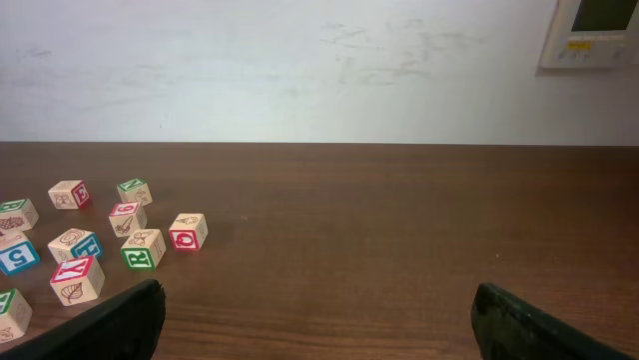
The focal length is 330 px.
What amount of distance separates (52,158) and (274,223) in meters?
0.487

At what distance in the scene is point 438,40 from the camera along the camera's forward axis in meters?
0.535

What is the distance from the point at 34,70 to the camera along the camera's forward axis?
59.8cm

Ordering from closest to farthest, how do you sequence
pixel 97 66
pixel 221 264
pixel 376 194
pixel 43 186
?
pixel 221 264 → pixel 376 194 → pixel 43 186 → pixel 97 66

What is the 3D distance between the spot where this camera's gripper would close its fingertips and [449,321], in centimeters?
23.9

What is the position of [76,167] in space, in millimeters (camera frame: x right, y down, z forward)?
(-421, -20, 562)

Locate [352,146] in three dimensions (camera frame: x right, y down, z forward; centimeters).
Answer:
(6.9, -6.3, 62.2)

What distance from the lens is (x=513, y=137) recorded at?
610 millimetres

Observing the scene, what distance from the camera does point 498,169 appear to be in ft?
1.740

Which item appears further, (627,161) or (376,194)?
(627,161)

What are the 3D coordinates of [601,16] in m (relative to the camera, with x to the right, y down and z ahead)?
(0.441, -0.251, 0.497)

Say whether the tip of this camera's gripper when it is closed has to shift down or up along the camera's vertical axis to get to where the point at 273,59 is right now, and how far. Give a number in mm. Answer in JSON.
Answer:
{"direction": "up", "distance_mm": 243}

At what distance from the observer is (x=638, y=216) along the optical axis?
411mm

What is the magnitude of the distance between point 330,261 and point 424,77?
1.261ft

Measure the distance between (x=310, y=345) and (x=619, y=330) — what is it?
0.859 feet

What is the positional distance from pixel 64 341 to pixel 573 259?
438 millimetres

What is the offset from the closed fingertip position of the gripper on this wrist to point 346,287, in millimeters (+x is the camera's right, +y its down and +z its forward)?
(30, 72, 224)

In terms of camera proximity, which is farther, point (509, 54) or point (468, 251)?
point (509, 54)

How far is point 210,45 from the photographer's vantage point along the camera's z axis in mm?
559

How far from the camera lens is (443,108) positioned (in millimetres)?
590

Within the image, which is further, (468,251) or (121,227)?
(121,227)

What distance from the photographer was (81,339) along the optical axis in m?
0.063

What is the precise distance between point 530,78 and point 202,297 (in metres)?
0.612

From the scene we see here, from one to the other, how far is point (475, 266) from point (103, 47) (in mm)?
678

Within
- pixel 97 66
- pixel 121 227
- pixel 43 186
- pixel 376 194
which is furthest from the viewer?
pixel 97 66

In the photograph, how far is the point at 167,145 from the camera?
2.102 ft

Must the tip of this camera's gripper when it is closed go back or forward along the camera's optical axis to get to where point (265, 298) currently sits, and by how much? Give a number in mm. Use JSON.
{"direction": "forward", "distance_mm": 215}
